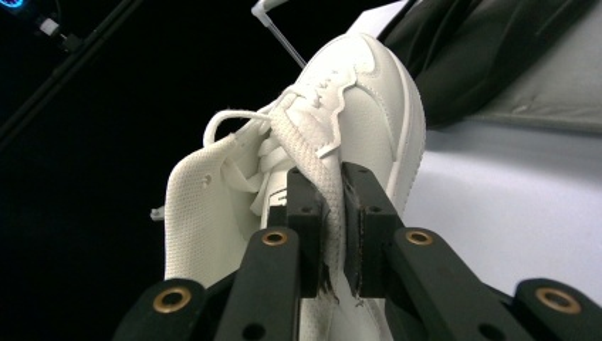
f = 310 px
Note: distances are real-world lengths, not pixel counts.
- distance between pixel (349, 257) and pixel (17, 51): 1194 mm
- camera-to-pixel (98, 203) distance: 1048 mm
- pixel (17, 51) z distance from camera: 876 mm
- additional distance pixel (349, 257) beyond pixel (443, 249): 21 mm
